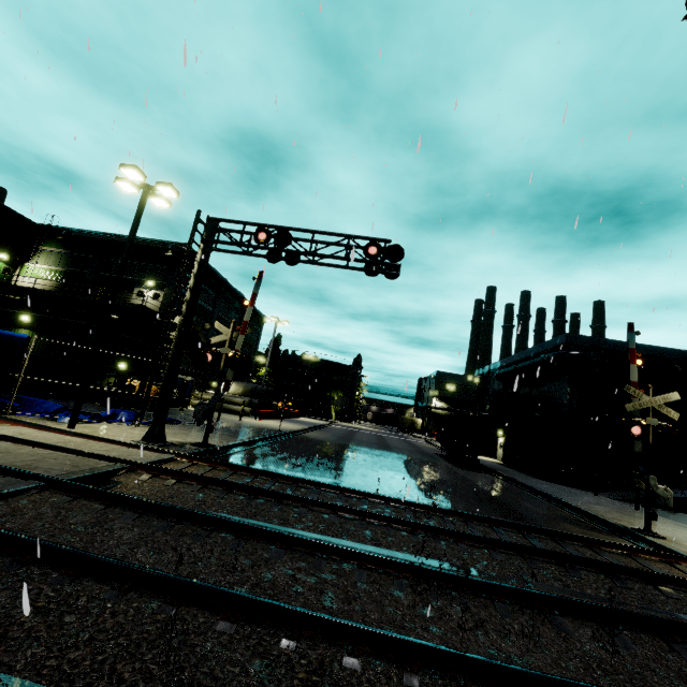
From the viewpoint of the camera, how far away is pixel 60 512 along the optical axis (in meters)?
5.67

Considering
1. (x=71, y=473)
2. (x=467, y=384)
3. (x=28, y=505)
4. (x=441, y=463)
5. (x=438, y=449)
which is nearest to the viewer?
(x=28, y=505)

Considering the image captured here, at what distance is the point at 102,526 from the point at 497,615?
243 inches

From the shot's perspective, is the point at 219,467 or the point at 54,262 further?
the point at 54,262

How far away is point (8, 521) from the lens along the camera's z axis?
16.6 ft

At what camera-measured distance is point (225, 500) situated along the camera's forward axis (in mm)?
7969

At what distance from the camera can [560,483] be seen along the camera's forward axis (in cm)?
2395

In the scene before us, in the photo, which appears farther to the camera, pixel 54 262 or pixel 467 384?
pixel 467 384

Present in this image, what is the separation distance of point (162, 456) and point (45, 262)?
3480 cm

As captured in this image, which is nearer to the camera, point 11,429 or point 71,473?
point 71,473

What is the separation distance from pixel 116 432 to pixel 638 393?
64.5 ft

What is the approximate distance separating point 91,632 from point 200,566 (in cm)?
161

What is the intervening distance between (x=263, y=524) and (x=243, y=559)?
198cm

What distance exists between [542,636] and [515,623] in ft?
1.10

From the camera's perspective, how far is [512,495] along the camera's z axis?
16.8 m

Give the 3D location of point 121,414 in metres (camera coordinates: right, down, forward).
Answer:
(-11.01, 3.55, 17.06)

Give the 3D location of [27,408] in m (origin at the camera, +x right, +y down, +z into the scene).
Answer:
(-13.62, 2.80, 14.80)

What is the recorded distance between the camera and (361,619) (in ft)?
14.1

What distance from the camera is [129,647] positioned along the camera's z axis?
3234 mm

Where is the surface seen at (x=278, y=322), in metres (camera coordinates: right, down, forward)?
(-6.52, -2.10, 34.50)

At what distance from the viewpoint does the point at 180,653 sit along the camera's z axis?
3.27 m

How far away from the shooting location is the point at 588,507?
1566 centimetres

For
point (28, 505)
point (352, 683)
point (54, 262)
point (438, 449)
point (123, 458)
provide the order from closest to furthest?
point (352, 683) → point (28, 505) → point (123, 458) → point (54, 262) → point (438, 449)
